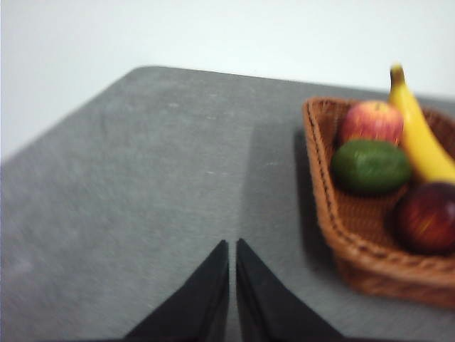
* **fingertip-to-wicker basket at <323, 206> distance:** 0.14 m.
